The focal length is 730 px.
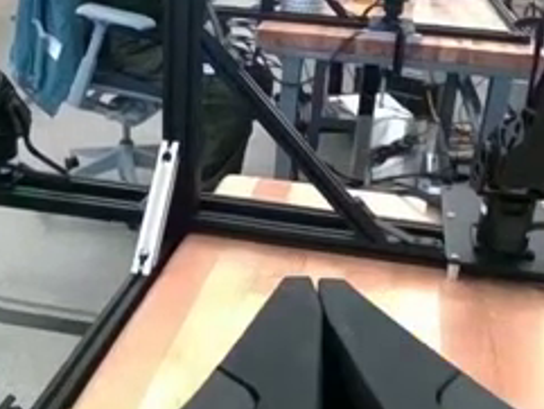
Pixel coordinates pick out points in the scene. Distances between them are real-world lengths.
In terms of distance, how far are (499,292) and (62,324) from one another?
1.572 meters

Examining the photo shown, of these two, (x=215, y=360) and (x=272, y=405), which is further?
(x=215, y=360)

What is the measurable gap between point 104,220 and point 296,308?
80.2 cm

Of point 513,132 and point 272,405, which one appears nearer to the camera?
point 272,405

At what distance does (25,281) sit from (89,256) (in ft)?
0.805

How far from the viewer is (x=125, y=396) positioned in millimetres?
581

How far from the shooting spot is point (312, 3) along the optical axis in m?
2.164

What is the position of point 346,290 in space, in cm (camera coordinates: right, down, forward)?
(1.0, 1.2, 10.2)

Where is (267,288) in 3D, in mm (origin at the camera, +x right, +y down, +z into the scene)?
(-5, 84, 747)

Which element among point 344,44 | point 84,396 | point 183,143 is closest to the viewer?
point 84,396

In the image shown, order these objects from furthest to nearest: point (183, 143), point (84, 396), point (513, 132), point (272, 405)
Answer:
1. point (183, 143)
2. point (513, 132)
3. point (84, 396)
4. point (272, 405)

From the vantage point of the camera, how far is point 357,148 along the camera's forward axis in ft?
10.141

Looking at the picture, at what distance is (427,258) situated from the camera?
2.648 feet

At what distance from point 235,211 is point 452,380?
2.629 feet

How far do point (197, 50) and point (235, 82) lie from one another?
2.05 inches

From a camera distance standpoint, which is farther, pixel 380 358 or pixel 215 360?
pixel 215 360

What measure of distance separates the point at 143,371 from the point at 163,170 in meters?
0.257

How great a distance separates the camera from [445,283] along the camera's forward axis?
774mm

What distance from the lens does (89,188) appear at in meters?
0.888

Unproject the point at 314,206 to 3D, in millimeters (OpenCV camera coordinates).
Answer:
(51, 2, 901)

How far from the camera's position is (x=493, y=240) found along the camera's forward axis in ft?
2.610

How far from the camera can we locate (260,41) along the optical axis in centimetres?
206.2

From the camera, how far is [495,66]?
1.953 meters
